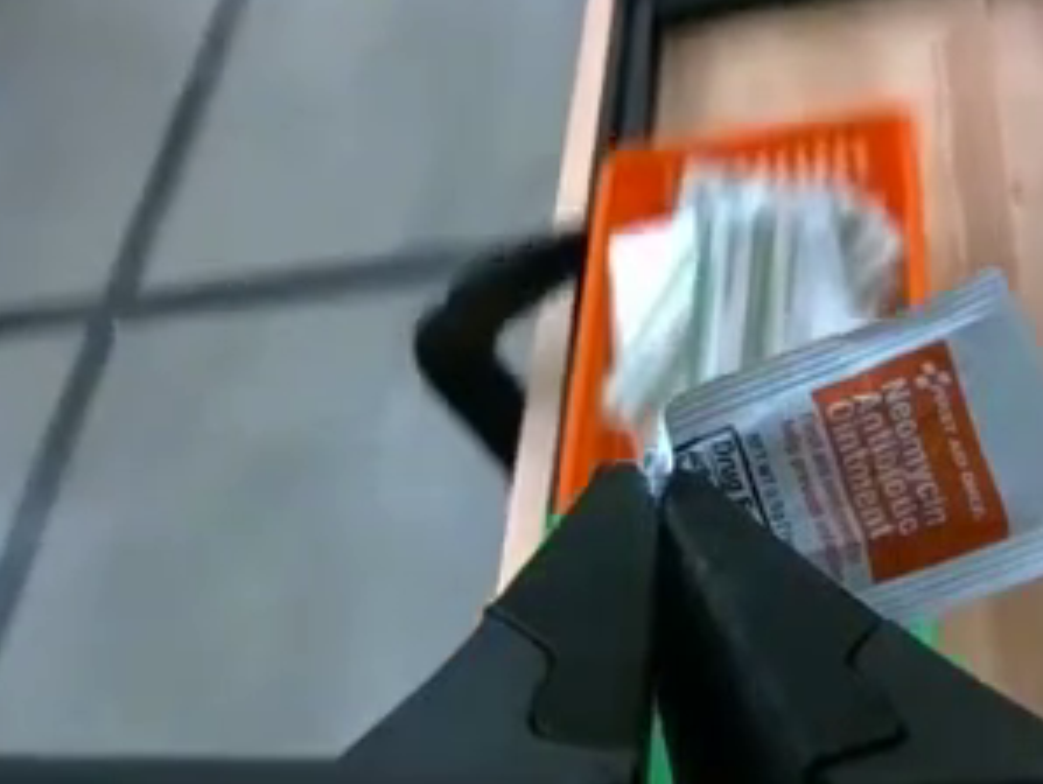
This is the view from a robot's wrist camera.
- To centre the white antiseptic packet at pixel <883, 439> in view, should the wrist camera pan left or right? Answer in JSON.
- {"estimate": "right"}
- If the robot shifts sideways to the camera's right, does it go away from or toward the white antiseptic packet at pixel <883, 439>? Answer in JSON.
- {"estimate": "toward"}
